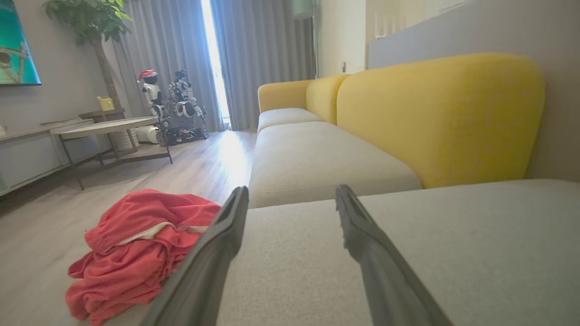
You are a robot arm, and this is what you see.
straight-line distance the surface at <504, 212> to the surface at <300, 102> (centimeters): 266.0
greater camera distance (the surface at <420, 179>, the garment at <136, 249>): surface at <420, 179>
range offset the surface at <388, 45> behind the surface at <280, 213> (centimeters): 100.2
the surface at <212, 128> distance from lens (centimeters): 372.0
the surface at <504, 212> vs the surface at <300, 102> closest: surface at <504, 212>
